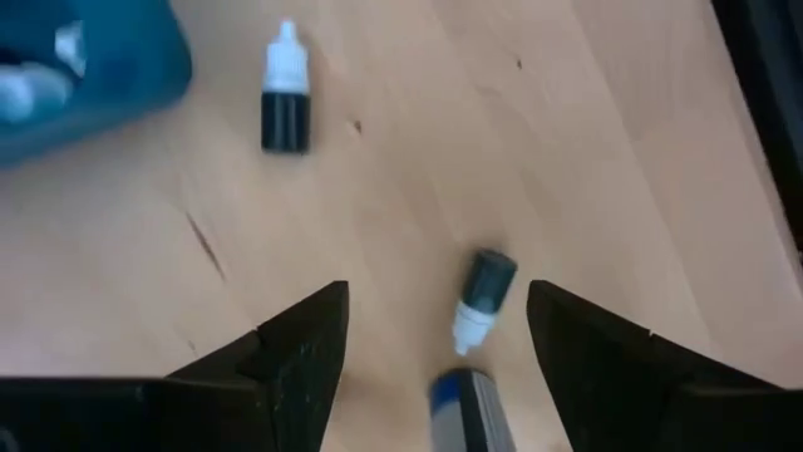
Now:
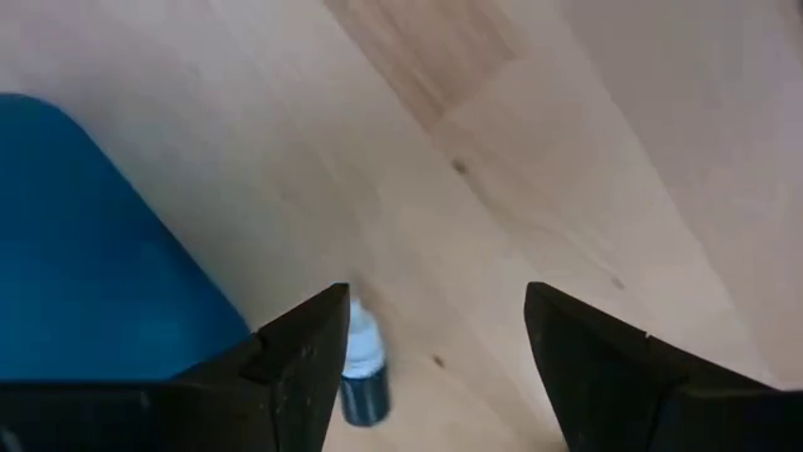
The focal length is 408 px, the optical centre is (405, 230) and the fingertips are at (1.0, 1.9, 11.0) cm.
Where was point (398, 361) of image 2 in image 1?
[321, 108]
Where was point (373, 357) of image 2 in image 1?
[299, 80]
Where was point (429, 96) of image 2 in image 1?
out of view
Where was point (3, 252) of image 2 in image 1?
out of view
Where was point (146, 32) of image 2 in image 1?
out of view
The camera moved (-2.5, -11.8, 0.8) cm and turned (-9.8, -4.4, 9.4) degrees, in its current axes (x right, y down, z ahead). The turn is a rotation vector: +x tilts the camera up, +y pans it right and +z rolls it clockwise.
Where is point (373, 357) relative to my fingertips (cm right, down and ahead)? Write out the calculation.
Match in image 1: (299, 80)
Lens distortion: small
Corrected for the turn = (299, 80) rotated by (9.8, 4.4, -9.4) degrees = (295, 18)
Disparity in y = 18 − 357 = -339 px
Pixels from centre = 18 − 230 = -212 px
Depth = (focal length × move down − pixels from centre × move ahead) ÷ disparity = (408 × (-11.8) − (-212) × 0.8) ÷ (-339) = (-4814.4 − (-169.6)) ÷ (-339) = -4644.8 ÷ (-339) = 13.7 cm
Right of the camera = (x − centre x) × depth ÷ focal length = (373 − 405) × 13.7 ÷ 408 = -1.1 cm
Down from the camera = (y − centre y) × depth ÷ focal length = (357 − 230) × 13.7 ÷ 408 = 4.3 cm
Offset = (right, down, depth) − fingertips = (-1.1, 4.3, 13.7) − (1.0, 1.9, 11.0) = (-2.1, 2.4, 2.7) cm
If I closed now, would that point be between the fingertips? no
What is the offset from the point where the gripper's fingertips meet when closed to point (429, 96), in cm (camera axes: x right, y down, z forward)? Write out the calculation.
Match in image 1: out of view, so can't triangulate
Estimated depth ≈ 11.9 cm
Right of the camera = (x − centre x) × depth ÷ focal length = (429 − 405) × 11.9 ÷ 408 = 0.7 cm
Down from the camera = (y − centre y) × depth ÷ focal length = (96 − 230) × 11.9 ÷ 408 = -3.9 cm
Offset = (right, down, depth) − fingertips = (0.7, -3.9, 11.9) − (1.0, 1.9, 11.0) = (-0.3, -5.8, 0.9) cm
If I closed now, would that point be between the fingertips? no
